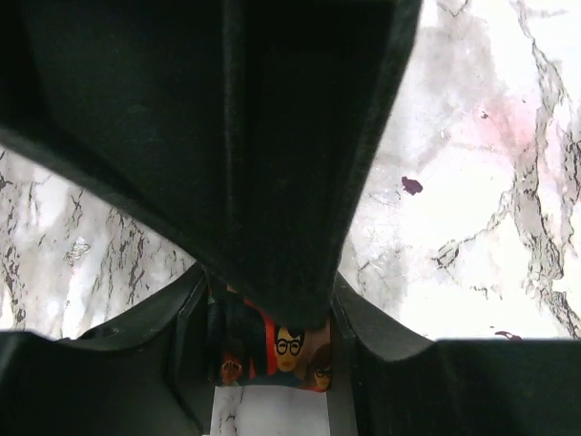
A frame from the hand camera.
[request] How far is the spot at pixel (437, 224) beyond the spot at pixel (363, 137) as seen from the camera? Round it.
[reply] 10cm
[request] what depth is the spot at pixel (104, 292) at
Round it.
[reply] 15cm
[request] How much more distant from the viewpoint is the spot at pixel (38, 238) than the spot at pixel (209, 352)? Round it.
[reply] 4cm
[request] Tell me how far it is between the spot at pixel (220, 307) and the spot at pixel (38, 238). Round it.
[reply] 9cm
